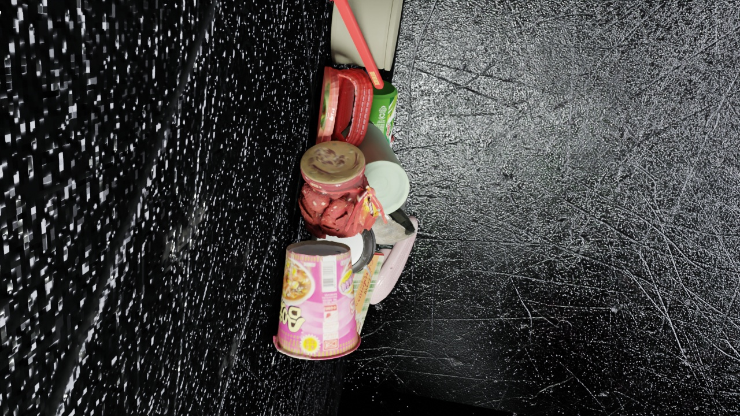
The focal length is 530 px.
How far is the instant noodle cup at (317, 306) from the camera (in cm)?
58.4
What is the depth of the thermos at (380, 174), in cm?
76.3
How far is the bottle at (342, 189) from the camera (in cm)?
60.1
